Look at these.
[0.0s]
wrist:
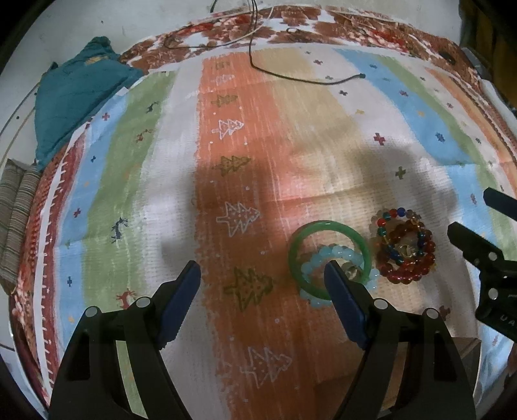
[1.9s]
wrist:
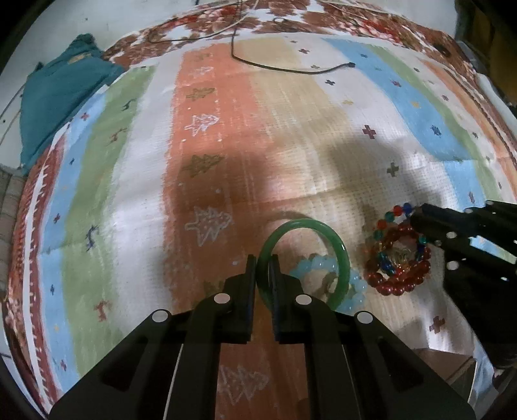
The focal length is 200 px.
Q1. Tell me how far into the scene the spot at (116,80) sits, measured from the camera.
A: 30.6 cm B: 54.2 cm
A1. A

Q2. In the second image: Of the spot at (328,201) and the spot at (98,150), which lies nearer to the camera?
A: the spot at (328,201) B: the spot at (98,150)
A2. A

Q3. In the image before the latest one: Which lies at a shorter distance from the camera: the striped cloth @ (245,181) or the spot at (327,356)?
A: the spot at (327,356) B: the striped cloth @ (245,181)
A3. A

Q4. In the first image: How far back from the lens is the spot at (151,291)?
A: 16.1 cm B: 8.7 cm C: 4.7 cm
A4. A

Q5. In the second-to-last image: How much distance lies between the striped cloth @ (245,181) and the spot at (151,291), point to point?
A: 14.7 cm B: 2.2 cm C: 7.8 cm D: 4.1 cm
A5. A

